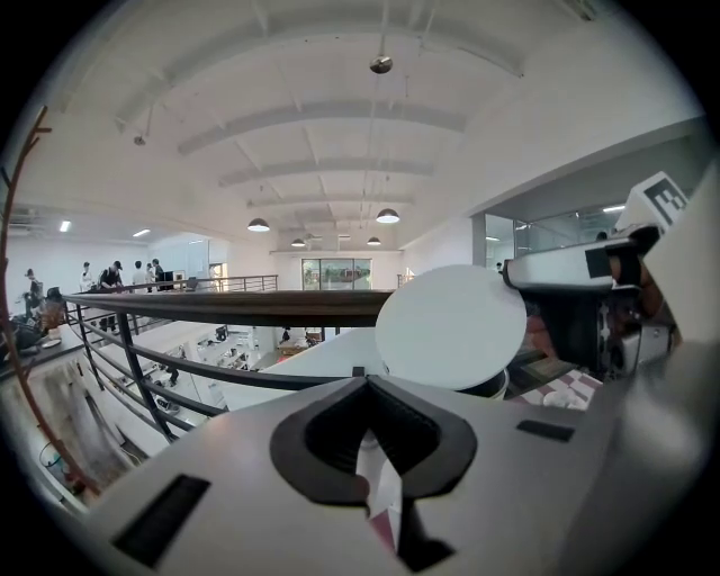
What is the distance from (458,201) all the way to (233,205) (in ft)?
18.37

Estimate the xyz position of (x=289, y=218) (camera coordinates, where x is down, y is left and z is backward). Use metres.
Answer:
(-2.607, 2.623, -5.542)

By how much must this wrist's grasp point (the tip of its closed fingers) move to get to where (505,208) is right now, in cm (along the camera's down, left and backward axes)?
(-158.8, -262.5, -230.3)

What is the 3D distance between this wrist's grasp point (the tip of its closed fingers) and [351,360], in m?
2.01

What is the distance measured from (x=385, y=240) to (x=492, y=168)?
451.7 cm

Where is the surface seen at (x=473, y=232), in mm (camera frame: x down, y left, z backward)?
(-1123, -2079, -2800)

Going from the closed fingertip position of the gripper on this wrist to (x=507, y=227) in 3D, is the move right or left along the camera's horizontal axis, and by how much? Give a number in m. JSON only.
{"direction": "right", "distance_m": 3.280}

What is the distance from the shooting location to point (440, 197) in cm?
335.3

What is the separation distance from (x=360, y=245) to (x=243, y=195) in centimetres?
415.4

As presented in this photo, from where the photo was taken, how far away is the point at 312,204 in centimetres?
506.1

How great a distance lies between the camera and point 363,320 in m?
0.34

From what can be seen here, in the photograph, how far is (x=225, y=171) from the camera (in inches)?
116.46

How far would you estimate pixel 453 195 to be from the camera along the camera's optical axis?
2.84 m

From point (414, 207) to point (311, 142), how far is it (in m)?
3.47

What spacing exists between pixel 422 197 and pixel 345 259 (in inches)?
123.87

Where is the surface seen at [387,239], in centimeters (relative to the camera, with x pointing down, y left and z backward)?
(-195.4, -91.1, -613.1)

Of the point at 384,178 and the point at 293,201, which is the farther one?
the point at 293,201

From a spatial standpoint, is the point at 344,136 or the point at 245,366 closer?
the point at 344,136

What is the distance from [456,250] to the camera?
3357 mm

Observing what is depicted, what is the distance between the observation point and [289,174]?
11.309 feet

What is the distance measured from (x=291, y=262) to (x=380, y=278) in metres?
3.29

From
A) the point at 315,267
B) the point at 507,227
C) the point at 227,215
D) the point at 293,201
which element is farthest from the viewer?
the point at 315,267

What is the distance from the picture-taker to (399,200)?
191.89 inches

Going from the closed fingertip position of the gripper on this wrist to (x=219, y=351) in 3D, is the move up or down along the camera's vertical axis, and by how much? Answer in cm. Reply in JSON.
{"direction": "down", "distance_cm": 170.1}

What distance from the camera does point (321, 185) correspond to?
4.24 metres

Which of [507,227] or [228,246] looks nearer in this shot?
[507,227]

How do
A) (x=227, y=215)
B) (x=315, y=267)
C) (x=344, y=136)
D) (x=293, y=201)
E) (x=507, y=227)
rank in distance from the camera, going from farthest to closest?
(x=315, y=267), (x=293, y=201), (x=227, y=215), (x=507, y=227), (x=344, y=136)
